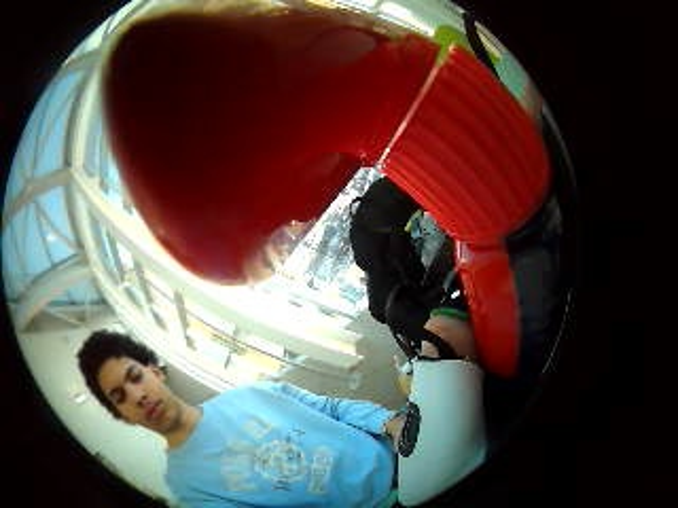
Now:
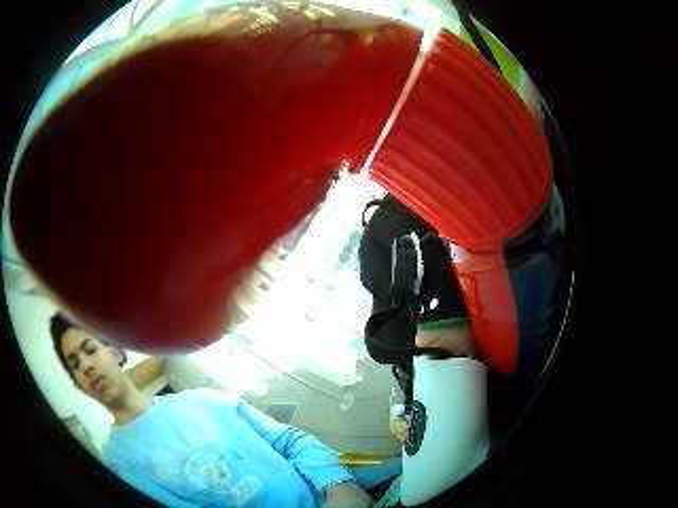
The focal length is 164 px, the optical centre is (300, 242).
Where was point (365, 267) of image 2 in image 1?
[361, 250]
